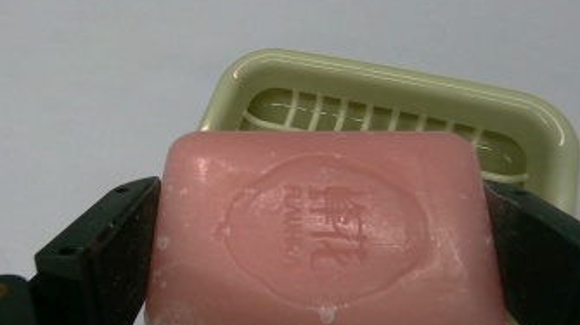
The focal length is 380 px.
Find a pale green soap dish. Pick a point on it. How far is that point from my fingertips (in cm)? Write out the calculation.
Where the fingertips would meet: pixel (313, 206), depth ≈ 11.2 cm
Pale green soap dish: pixel (288, 90), depth ≈ 15.0 cm
Ahead = object depth − fingertip depth = 15.0 − 11.2 = 3.8 cm
Right of the fingertips ≈ -0.7 cm
Down from the fingertips ≈ -4.4 cm
Total distance = √(ahead² + right² + down²) = √(3.8² + (-0.7)² + (-4.4)²) = 5.9 cm
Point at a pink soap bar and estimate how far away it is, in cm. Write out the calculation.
Pixel: (322, 258)
Opposite edges: (155, 244), (493, 247)
Size in the image = √((493 − 155)² + (247 − 244)²) = 338 px
Real size ≈ 7.4 cm
Depth = focal length × real size ÷ size in the image = 380 × 7.4 ÷ 338 = 8.3 cm
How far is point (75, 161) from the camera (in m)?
0.176
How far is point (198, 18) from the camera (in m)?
0.199
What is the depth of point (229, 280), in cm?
7.9
